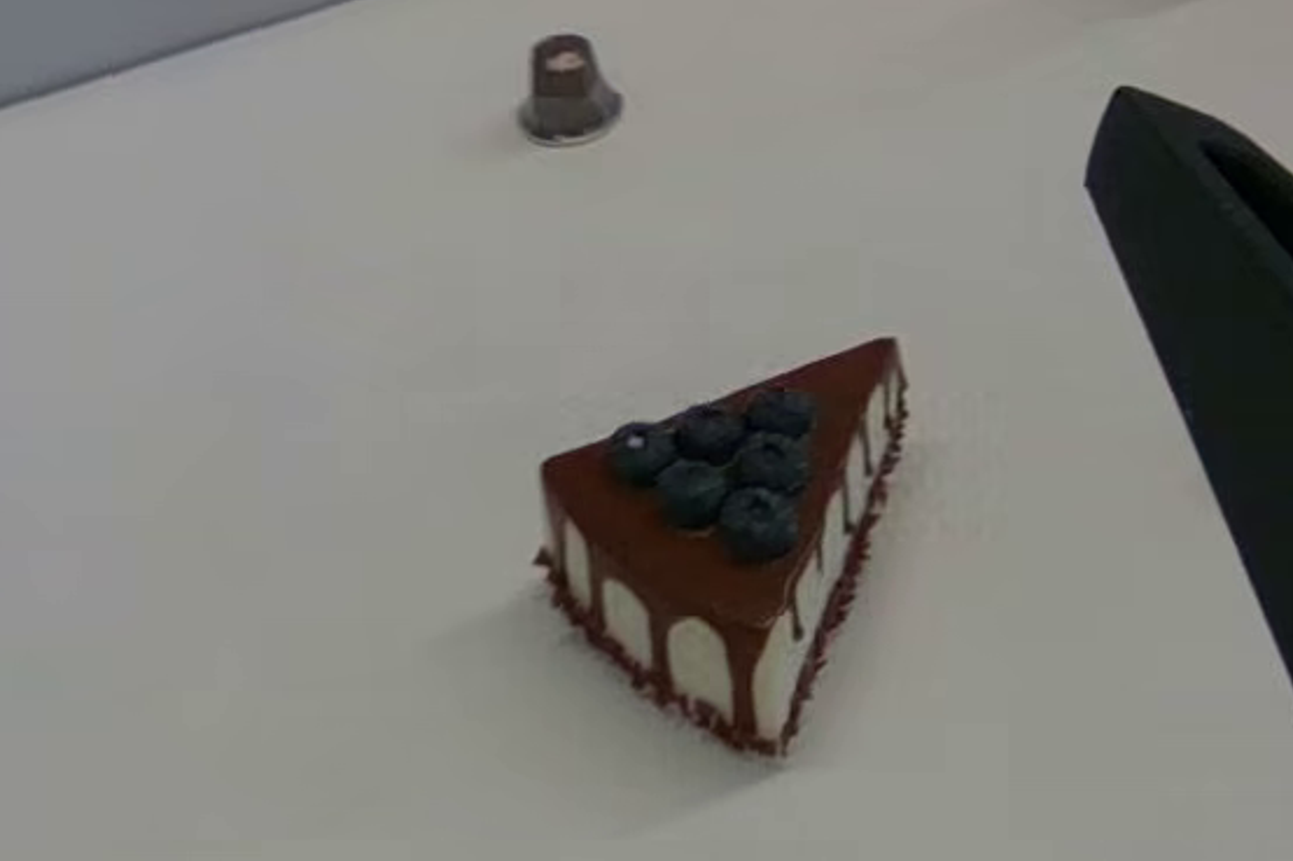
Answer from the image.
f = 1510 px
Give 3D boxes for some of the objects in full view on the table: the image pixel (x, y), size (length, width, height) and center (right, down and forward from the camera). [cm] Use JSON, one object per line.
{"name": "chocolate cake slice", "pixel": [715, 554], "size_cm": [8.8, 6.4, 5.0], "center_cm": [1.7, 1.9, 35.9]}

